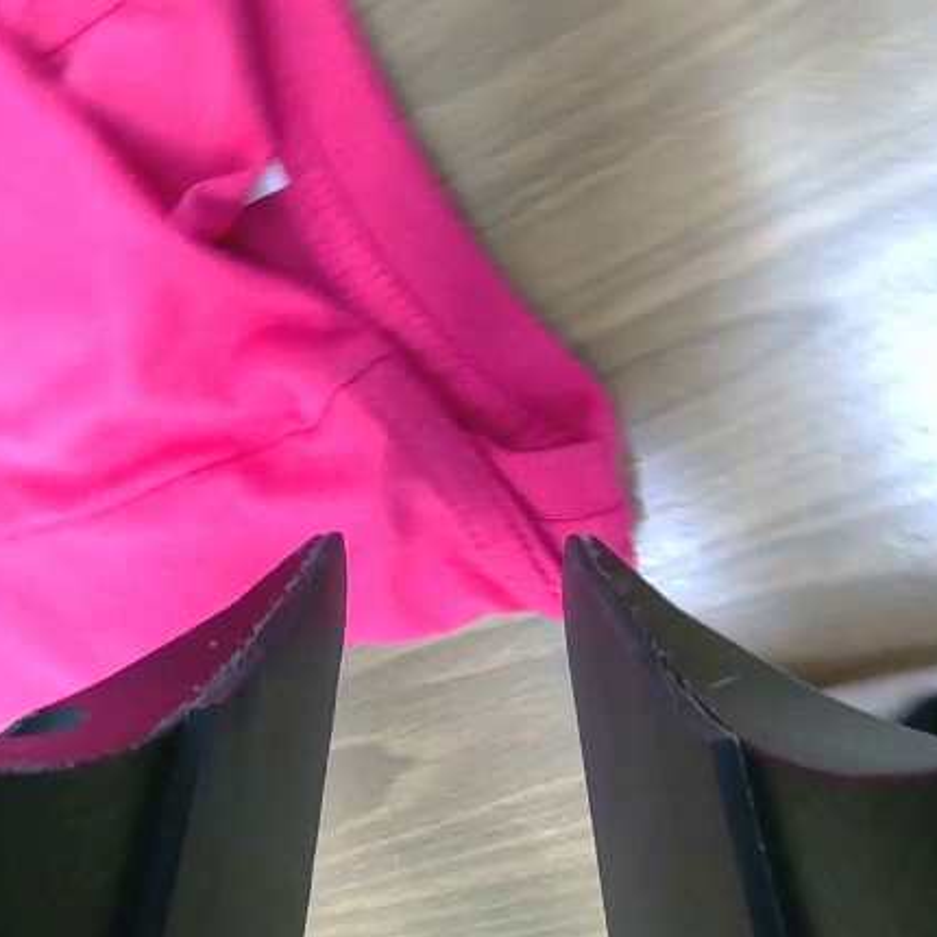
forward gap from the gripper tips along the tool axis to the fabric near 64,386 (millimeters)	62
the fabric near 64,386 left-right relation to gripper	left
